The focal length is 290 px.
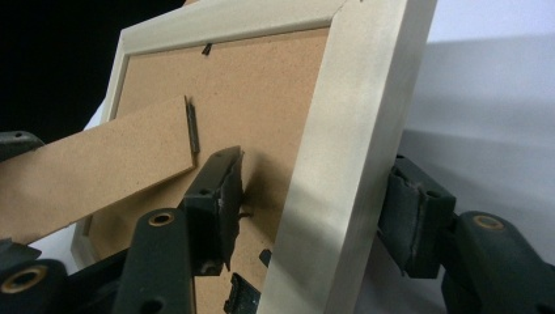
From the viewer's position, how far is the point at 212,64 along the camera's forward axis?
141mm

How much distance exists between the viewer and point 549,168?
9.8 cm

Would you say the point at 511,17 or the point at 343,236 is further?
the point at 511,17

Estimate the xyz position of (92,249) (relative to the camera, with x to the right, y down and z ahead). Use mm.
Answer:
(-144, 72, 220)

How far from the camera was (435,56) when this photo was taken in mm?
146

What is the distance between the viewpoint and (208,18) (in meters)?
0.144

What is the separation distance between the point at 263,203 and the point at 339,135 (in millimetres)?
35

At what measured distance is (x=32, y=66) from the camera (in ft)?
2.514

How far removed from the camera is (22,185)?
0.153m

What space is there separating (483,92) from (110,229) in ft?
0.780

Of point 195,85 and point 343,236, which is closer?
point 343,236

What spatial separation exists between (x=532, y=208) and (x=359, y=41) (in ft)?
0.277

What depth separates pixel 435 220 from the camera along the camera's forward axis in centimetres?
6.6

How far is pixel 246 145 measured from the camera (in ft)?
0.339

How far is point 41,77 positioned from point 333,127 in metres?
0.990

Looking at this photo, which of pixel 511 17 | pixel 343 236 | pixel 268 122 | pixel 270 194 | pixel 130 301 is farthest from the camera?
pixel 511 17

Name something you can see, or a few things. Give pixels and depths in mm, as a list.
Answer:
- stand (92, 177): 144 mm

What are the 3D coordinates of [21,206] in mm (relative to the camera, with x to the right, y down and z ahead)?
(-135, 26, 150)
